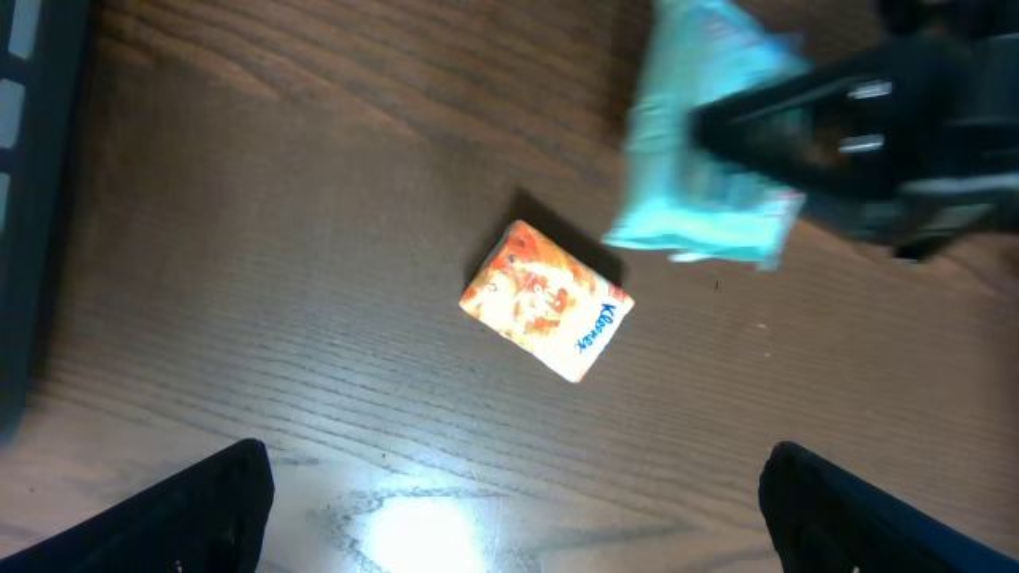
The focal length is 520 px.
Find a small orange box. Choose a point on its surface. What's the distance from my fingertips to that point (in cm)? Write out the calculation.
Where the fingertips would meet: pixel (509, 471), depth ≈ 9.5 cm
Small orange box: pixel (538, 296), depth ≈ 25.6 cm
Forward = object depth - fingertip depth = 25.6 - 9.5 = 16.1 cm
Right of the fingertips ≈ 1.3 cm
Down from the fingertips ≈ -2.9 cm
Total distance = √(forward² + right² + down²) = √(16.1² + 1.3² + (-2.9)²) = 16.4 cm
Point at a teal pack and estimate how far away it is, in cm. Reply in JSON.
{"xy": [706, 212], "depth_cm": 21.9}
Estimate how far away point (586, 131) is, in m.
0.282
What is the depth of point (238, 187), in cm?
26.4
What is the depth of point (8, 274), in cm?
22.1
